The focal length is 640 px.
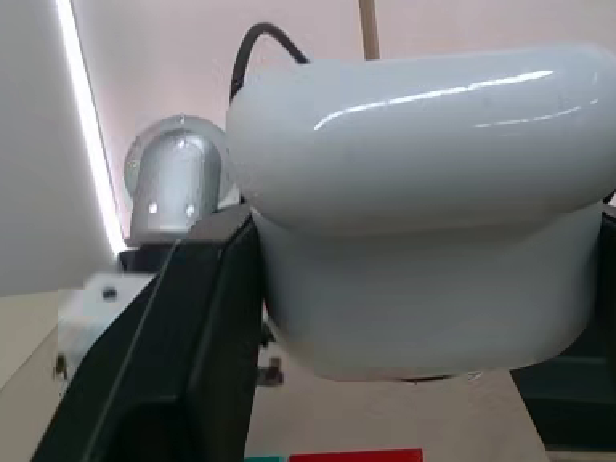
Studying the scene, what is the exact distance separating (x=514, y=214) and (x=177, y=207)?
302 millimetres

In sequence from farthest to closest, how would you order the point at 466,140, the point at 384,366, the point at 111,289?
1. the point at 111,289
2. the point at 384,366
3. the point at 466,140

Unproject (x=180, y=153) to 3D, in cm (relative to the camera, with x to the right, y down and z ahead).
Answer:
(-7.5, -4.7, 38.2)

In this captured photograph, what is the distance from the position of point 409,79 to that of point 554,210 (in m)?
0.025

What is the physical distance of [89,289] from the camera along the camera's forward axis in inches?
13.47

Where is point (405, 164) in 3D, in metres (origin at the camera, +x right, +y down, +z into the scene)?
(0.012, -0.008, 0.074)

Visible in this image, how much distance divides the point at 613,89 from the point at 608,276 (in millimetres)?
28

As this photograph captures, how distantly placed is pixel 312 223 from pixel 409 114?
0.018m

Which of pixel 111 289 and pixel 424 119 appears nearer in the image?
pixel 424 119

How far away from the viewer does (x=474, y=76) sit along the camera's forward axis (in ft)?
0.245

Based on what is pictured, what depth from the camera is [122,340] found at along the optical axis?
6.9cm

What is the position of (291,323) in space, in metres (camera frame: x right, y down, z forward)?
(-0.002, 0.014, 0.095)

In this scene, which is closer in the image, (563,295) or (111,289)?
(563,295)

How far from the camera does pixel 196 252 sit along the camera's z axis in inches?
3.32

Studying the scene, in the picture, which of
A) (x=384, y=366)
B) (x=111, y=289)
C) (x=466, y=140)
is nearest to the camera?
(x=466, y=140)

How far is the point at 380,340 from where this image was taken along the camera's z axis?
9.3 centimetres

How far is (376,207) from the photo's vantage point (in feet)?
0.253

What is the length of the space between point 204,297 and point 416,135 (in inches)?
1.22

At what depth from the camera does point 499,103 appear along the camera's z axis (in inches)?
2.86

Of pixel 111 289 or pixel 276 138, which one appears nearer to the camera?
pixel 276 138

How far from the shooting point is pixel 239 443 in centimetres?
8.2

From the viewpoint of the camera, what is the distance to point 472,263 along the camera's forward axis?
86 mm

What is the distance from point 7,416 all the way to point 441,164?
503 mm
